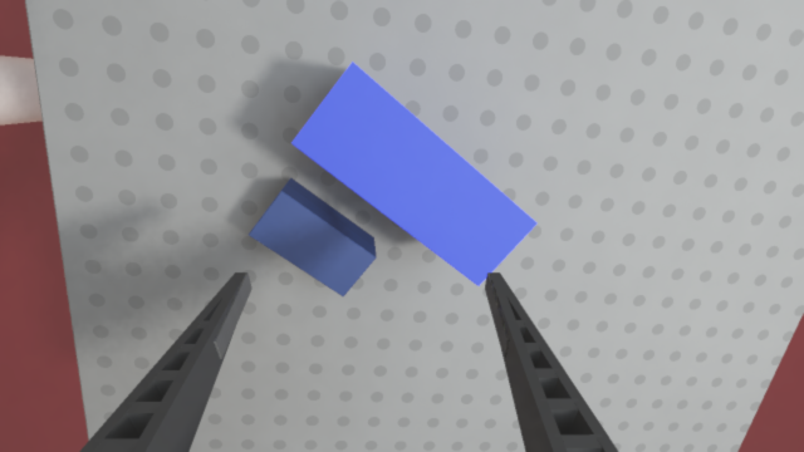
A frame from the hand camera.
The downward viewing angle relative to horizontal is 71 degrees.
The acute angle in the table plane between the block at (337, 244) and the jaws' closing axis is 39 degrees.
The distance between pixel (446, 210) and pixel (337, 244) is 77 millimeters.
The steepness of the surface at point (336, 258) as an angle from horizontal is 0 degrees.
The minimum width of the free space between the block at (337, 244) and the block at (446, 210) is 32 millimeters.
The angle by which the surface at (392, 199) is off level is 0 degrees.
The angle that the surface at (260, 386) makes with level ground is 0 degrees.
